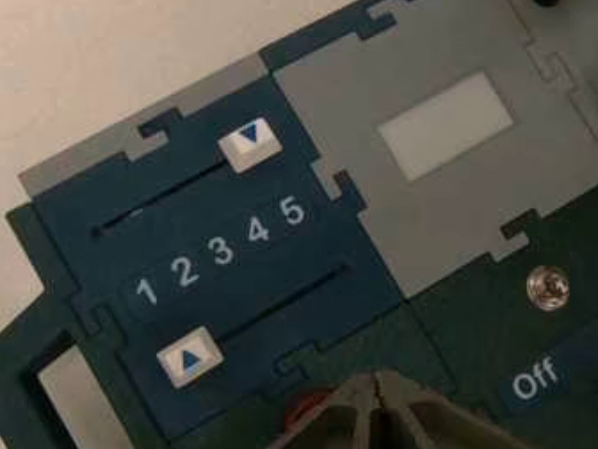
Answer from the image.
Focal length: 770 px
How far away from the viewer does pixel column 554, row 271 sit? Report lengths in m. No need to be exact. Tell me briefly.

Roughly 0.29 m.

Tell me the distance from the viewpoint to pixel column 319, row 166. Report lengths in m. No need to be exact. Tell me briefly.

Roughly 0.29 m.

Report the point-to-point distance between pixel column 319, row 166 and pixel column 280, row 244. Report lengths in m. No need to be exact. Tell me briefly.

Looks like 0.03 m.

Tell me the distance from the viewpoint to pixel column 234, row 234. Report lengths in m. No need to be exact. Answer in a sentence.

That's 0.28 m.

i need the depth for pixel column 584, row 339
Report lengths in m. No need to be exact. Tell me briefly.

About 0.29 m from the camera.

